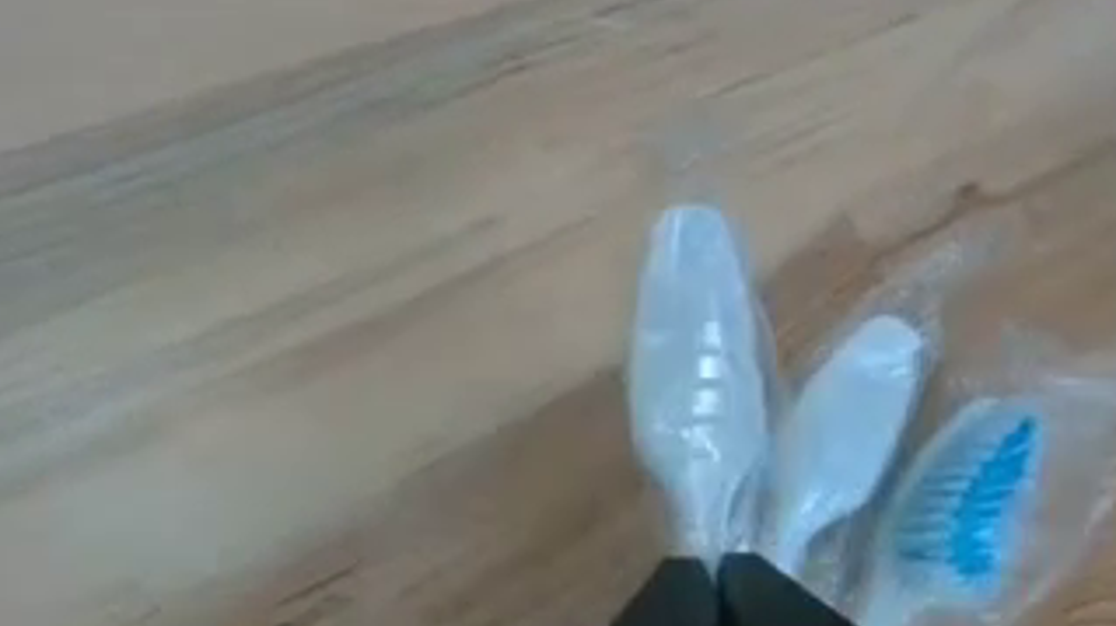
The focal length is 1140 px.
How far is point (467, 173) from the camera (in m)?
0.150
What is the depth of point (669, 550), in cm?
14.4
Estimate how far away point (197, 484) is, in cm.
12.7
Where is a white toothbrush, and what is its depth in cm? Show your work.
Location: (837, 431)
Opposite edges: (790, 419), (887, 467)
Apparent span = √((887 − 790)² + (467 − 419)²) = 108 px
True span ≈ 1.5 cm
Depth = focal length × true span ÷ apparent span = 1140 × 1.5 ÷ 108 = 15.8 cm
